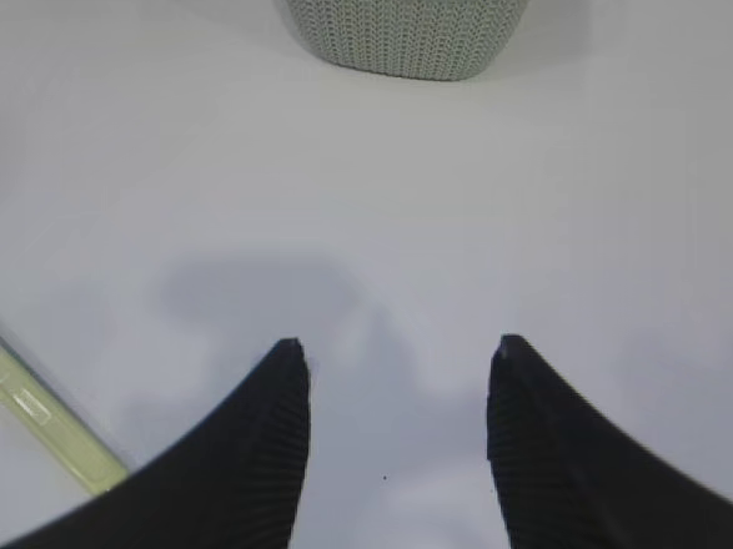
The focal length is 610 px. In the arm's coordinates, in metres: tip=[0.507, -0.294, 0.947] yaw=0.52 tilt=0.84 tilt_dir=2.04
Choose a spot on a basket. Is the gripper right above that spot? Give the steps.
Basket: pixel (442, 36)
Spot straight below the gripper: (365, 432)
Offset right in the picture ≈ 0.039 m
Offset up in the picture ≈ 0.206 m
Picture right, in the arm's axes = (cos(yaw), sin(yaw)) = (cos(0.52), sin(0.52)) = (0.868, 0.497)
Picture up, in the arm's axes = (-sin(yaw), cos(yaw)) = (-0.497, 0.868)
Move = offset right × picture right + offset up × picture up = 0.039 × (0.868, 0.497) + 0.206 × (-0.497, 0.868) = (-0.069, 0.198) m
New position = tip + move = (0.507, -0.294) + (-0.069, 0.198) = (0.438, -0.096) m
Distance to move = √((-0.069)² + 0.198²) = 0.210 m
Lined up (within 0.02 m)? 0.210 ≥ 0.02, so no
